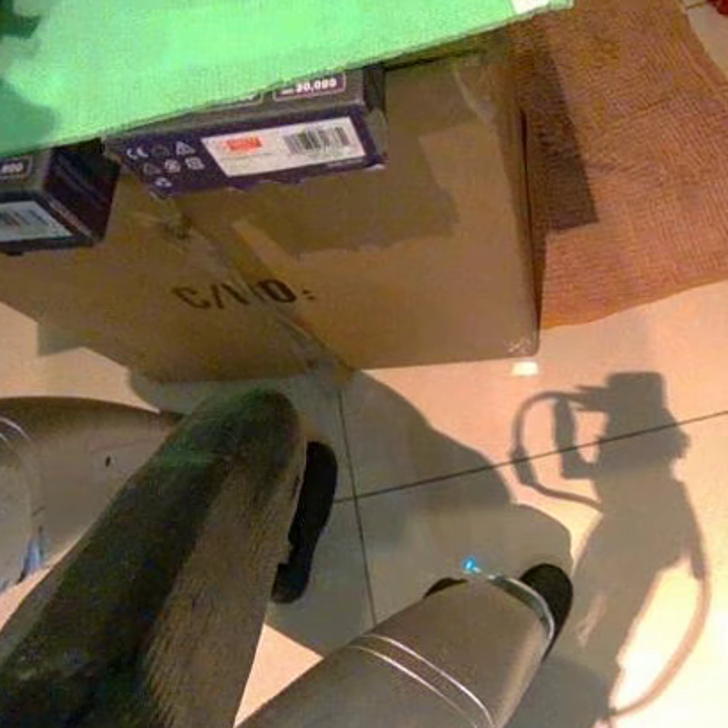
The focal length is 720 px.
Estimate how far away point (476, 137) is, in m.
0.45
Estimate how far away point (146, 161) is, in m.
0.36
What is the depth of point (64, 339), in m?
0.94
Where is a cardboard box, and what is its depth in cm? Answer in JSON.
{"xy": [321, 125], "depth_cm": 34.4}
